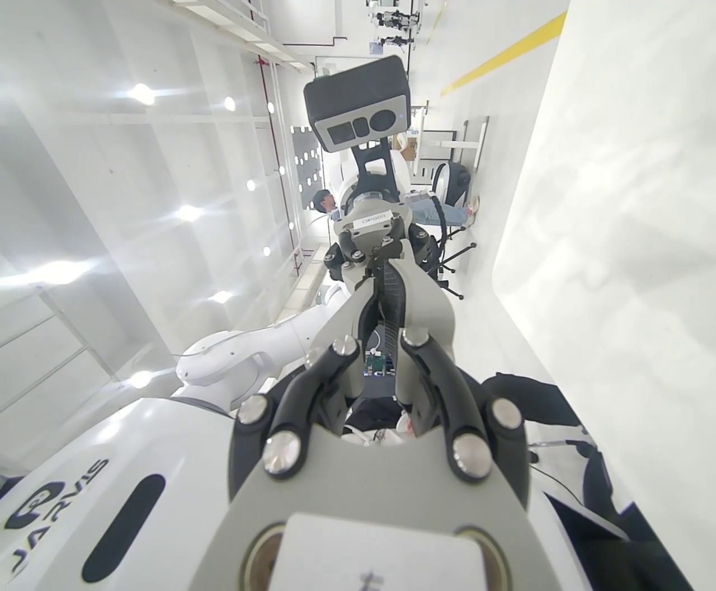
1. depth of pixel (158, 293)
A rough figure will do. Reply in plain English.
Around 3.8 metres.
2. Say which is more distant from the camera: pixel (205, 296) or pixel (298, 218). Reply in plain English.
That's pixel (298, 218).
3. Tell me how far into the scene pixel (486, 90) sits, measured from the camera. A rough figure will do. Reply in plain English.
2.3 metres or so.
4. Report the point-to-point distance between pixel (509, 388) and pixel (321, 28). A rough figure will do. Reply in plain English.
My estimate is 7.7 metres.
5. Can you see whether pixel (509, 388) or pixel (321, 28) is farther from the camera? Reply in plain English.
Pixel (321, 28) is the more distant one.
